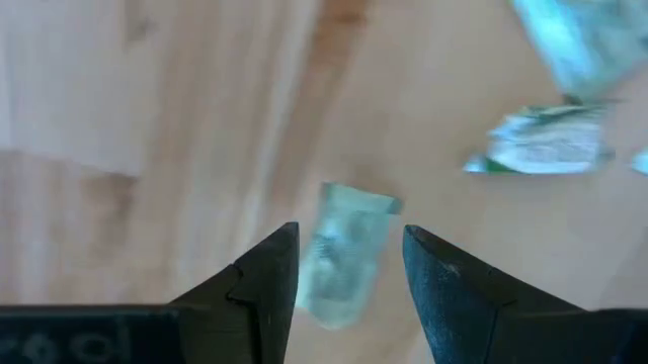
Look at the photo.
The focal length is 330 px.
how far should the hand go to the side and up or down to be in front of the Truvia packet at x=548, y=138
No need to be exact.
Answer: right 70 mm; up 31 mm
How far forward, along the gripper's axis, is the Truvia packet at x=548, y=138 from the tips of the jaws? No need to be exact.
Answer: about 20 mm
